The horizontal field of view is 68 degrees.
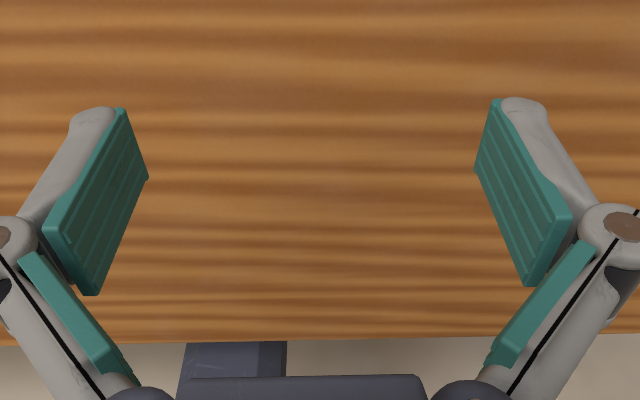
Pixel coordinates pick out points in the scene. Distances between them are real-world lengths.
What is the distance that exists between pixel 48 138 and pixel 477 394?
0.228 m

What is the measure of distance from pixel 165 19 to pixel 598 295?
17.5 centimetres

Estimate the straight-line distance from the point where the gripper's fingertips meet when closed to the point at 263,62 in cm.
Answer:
8.1

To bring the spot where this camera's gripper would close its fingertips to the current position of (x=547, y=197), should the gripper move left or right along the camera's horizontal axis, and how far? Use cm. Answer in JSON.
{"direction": "right", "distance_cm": 5.0}

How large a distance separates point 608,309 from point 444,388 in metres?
0.042

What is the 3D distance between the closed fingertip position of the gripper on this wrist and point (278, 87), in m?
0.084

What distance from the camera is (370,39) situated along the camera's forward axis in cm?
19.6

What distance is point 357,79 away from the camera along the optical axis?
0.209m

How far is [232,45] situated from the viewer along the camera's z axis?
0.197 meters

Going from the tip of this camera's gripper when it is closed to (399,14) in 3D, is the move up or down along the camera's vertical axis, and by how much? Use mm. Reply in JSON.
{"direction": "up", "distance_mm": 56}

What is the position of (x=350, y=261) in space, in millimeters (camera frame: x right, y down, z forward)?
(19, 38, 297)

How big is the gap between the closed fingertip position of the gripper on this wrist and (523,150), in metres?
0.056

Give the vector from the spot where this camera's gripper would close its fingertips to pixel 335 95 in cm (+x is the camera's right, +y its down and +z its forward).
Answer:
(1.0, -2.9, 7.9)

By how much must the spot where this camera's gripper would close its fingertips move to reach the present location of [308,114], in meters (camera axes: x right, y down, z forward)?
(-0.002, -0.022, 0.086)

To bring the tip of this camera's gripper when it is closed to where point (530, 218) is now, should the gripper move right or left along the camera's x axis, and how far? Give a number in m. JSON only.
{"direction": "right", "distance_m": 0.049}

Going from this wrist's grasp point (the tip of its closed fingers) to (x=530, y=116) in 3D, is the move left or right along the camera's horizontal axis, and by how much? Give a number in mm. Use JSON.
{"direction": "right", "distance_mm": 55}

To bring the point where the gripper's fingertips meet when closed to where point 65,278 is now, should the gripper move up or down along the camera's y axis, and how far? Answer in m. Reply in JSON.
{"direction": "down", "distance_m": 0.036}

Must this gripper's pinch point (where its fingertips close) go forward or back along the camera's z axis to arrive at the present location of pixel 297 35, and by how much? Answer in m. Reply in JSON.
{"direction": "forward", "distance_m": 0.059}

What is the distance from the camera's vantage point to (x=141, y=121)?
0.223m

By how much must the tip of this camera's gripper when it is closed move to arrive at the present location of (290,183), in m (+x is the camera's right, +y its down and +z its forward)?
(-0.013, 0.009, 0.116)
